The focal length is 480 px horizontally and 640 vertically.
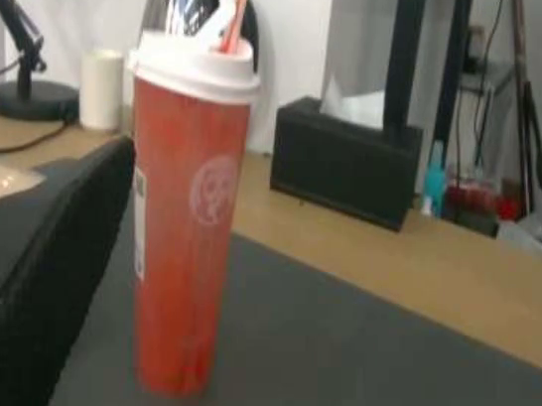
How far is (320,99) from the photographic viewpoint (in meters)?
0.808

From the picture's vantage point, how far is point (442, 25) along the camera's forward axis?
1203mm

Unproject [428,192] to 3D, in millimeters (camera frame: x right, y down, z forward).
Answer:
(338, -19, 1018)

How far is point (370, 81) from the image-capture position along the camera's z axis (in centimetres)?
96.8

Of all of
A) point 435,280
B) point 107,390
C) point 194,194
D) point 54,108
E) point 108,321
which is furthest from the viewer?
point 54,108

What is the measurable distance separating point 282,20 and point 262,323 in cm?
48.0

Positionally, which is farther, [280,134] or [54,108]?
[54,108]

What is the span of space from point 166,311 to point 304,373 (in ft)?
0.434

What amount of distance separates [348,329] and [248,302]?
0.328 ft

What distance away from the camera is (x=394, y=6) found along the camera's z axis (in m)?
0.976

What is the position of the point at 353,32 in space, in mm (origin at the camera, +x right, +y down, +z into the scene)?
(151, -234, 854)

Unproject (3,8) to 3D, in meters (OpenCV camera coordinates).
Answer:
(-0.473, -0.260, 0.854)

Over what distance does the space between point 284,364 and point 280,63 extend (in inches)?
19.90

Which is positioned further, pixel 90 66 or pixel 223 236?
pixel 90 66

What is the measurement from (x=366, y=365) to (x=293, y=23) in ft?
1.667

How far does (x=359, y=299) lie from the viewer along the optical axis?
515mm

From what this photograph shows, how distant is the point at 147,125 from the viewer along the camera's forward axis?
0.305 metres

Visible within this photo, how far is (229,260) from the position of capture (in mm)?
545

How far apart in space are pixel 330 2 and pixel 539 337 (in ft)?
1.569

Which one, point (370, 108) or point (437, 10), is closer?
point (370, 108)

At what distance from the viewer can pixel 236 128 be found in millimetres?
321

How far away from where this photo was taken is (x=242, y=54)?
328 mm

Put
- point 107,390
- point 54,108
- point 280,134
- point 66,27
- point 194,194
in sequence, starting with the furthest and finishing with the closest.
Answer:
point 66,27
point 54,108
point 280,134
point 107,390
point 194,194
